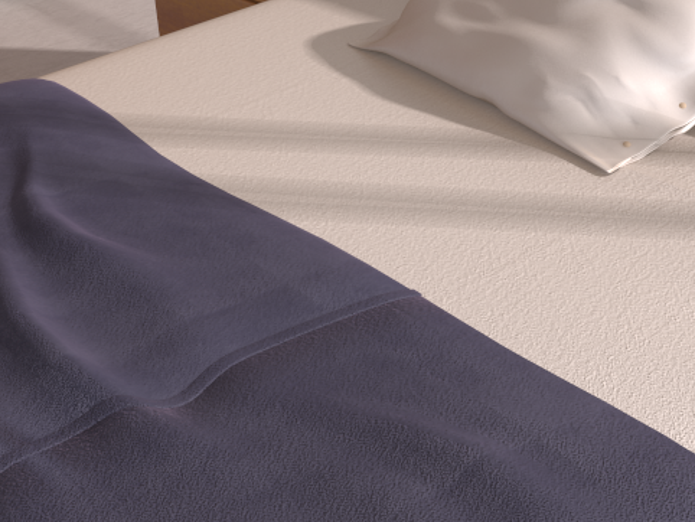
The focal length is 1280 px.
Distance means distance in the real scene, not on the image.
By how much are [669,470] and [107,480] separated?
67cm

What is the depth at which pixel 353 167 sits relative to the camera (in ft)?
7.60

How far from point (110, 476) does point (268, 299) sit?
0.44 meters

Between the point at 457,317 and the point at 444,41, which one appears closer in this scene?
the point at 457,317

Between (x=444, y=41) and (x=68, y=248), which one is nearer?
(x=68, y=248)

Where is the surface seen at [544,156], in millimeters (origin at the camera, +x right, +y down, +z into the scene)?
(347, -187, 2317)

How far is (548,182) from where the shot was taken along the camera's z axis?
2232 millimetres

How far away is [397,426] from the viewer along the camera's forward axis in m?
1.61

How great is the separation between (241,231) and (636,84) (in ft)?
2.57

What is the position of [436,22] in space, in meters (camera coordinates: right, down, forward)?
(0.18, -0.49, 2.64)

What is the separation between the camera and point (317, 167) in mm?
2325

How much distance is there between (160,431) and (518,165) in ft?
3.11

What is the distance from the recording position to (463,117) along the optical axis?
2477 mm

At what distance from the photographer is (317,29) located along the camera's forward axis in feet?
9.63

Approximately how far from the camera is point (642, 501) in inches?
60.2

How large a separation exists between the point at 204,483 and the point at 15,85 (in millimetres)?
1429

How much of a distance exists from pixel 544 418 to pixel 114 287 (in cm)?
67

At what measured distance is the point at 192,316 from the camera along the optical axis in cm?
185

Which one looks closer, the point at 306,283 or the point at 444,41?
the point at 306,283

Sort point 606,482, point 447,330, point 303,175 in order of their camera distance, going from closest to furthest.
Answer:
point 606,482 < point 447,330 < point 303,175

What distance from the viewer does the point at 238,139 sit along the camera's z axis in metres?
2.45

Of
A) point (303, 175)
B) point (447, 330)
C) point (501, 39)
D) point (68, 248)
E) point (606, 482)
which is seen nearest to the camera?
point (606, 482)

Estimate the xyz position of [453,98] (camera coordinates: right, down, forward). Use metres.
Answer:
(0.21, -0.32, 2.55)
